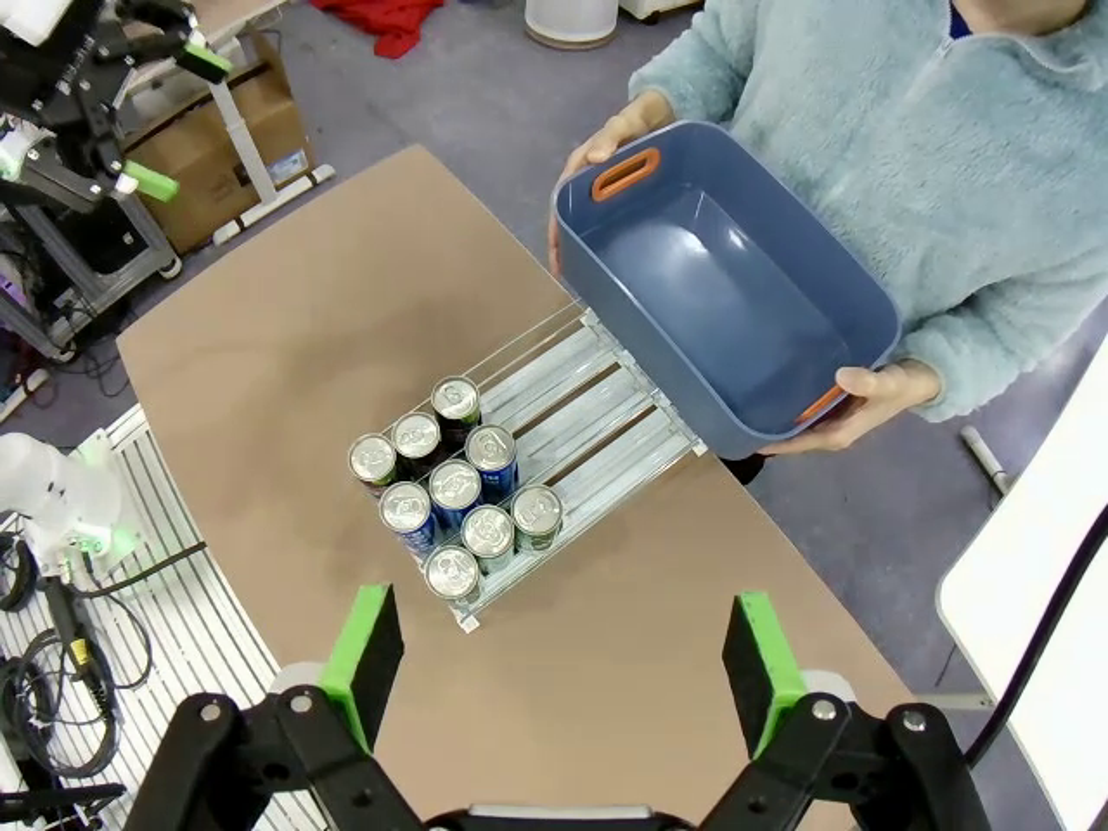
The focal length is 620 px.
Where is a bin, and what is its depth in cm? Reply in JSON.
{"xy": [719, 277], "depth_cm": 62.5}
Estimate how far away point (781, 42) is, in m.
0.506
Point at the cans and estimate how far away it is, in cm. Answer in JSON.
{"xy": [450, 494], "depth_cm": 60.8}
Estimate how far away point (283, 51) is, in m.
2.289
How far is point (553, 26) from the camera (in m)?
2.158
